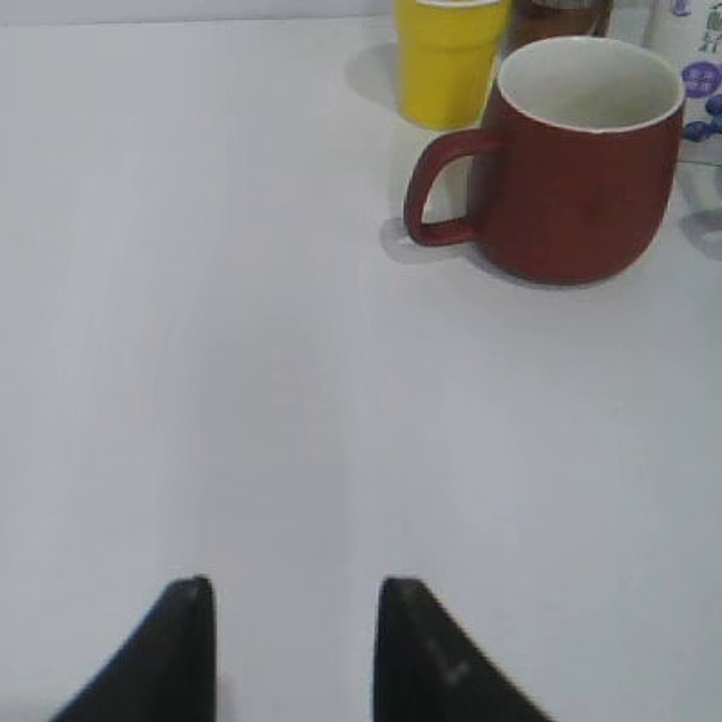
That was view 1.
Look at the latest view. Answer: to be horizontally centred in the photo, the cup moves left.
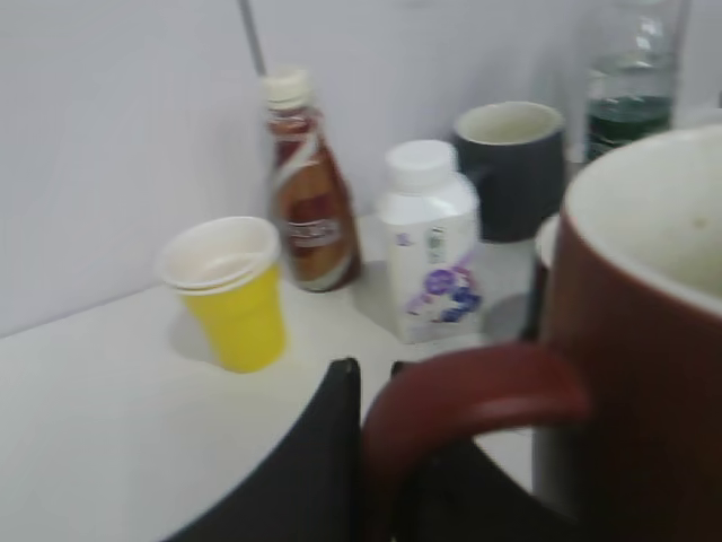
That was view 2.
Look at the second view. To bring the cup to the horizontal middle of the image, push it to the right.
